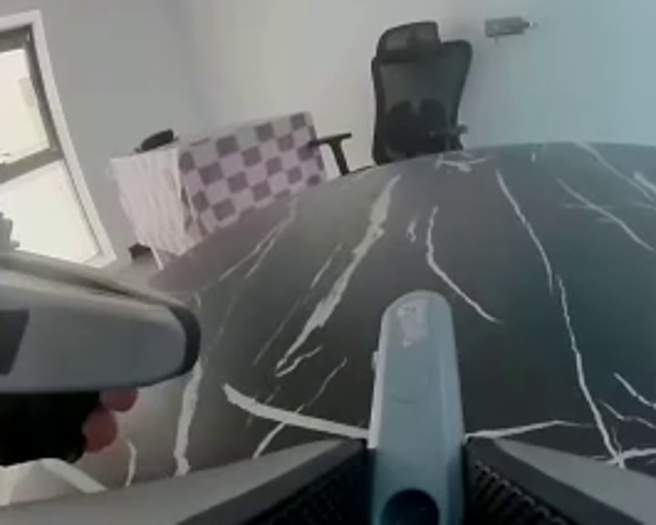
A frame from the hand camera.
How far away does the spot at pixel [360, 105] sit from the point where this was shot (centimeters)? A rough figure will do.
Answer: 201 centimeters
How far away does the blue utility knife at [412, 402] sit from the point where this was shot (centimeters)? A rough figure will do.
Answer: 11 centimeters
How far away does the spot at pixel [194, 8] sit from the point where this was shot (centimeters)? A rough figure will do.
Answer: 248 centimeters
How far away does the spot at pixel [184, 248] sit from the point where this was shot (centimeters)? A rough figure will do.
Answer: 152 centimeters
